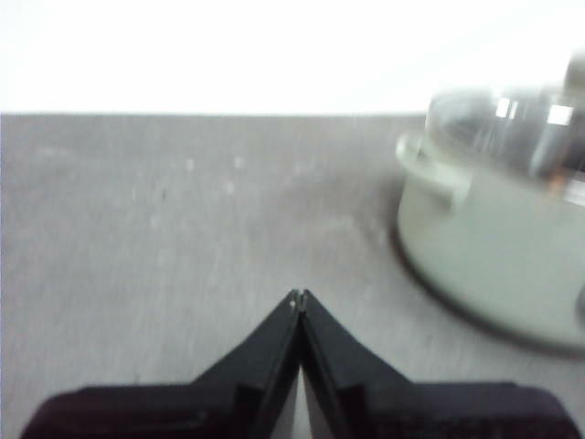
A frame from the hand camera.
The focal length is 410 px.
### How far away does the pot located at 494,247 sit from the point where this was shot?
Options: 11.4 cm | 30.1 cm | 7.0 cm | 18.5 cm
30.1 cm

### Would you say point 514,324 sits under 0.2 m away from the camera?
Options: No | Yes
No

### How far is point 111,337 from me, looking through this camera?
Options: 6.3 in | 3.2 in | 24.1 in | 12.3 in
12.3 in

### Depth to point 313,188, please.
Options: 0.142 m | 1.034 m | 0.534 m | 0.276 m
0.534 m

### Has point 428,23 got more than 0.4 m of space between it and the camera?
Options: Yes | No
Yes

